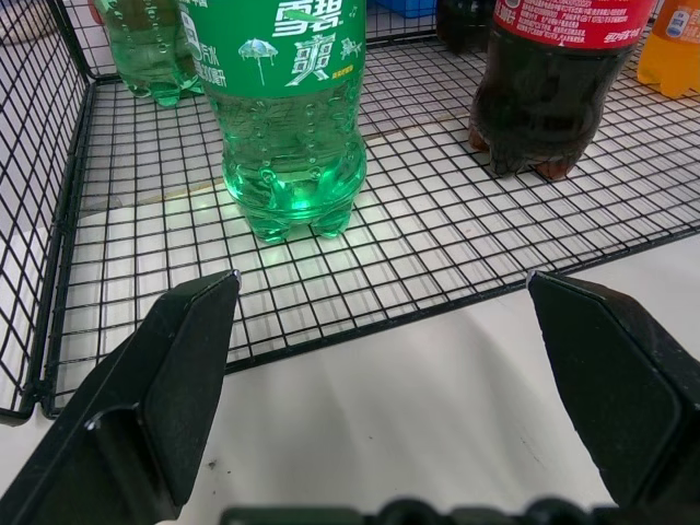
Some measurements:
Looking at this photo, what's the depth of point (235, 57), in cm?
12.8 cm
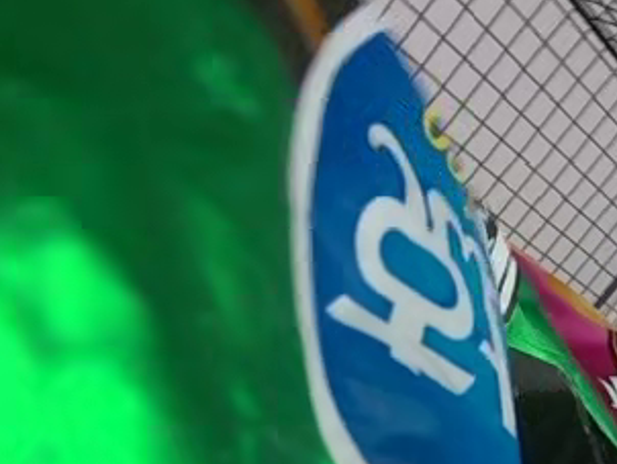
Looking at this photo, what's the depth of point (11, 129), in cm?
6.5 cm
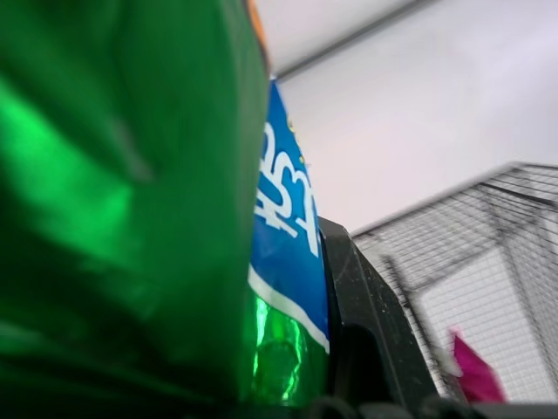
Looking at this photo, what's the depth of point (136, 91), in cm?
7.0 cm
